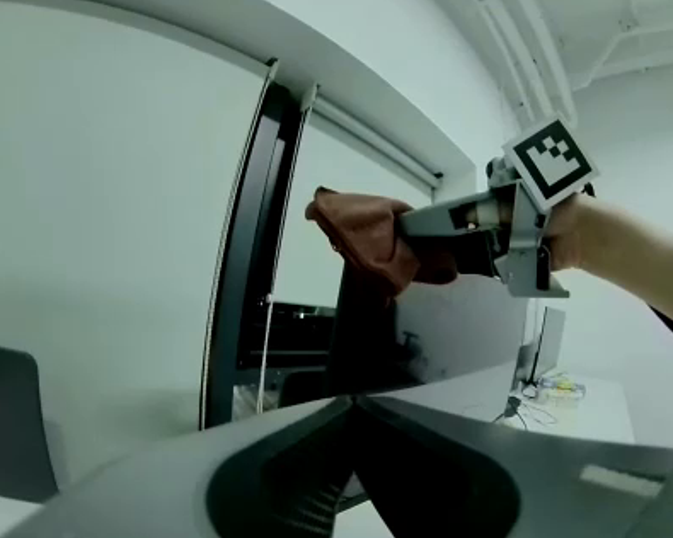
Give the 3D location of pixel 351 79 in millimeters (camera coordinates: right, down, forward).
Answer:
(39, -560, 655)

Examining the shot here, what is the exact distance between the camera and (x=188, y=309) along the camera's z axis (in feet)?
1.657

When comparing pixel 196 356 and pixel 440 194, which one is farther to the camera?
pixel 440 194

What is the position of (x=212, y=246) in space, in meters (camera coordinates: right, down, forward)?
(-0.274, -0.051, 0.537)

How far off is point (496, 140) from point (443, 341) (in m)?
1.454

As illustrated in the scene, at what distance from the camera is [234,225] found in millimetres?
639

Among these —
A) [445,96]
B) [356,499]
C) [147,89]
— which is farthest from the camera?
[445,96]

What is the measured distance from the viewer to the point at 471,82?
109.4cm

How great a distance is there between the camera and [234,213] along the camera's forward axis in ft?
2.093

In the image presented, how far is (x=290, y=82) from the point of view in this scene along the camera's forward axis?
684 millimetres

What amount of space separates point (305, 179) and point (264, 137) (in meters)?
0.172

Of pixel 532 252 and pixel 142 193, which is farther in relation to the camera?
pixel 142 193

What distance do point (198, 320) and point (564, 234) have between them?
2.045 ft

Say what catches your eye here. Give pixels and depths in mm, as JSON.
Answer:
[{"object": "cloth", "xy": [362, 230], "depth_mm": 266}]

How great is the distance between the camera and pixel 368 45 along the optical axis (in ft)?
2.014

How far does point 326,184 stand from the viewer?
77.0 cm

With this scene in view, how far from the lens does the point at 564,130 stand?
0.490 ft

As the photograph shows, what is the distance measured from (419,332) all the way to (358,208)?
0.182 m
